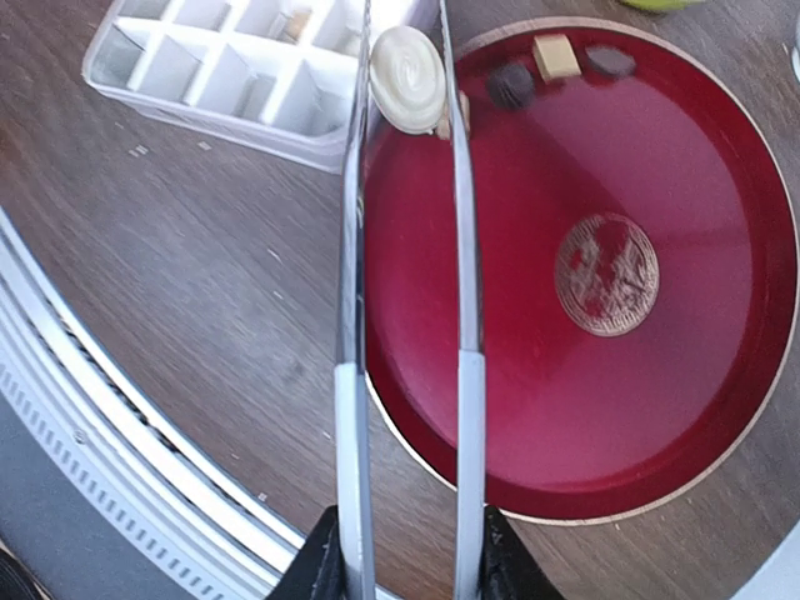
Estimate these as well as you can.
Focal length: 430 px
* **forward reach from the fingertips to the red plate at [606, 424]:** 12.4 cm.
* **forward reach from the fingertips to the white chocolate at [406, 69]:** 6.3 cm.
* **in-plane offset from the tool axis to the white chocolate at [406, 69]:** Left: 0.2 cm, then up: 10.2 cm.
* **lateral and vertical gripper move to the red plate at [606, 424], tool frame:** Right: 12.3 cm, then down: 8.1 cm.
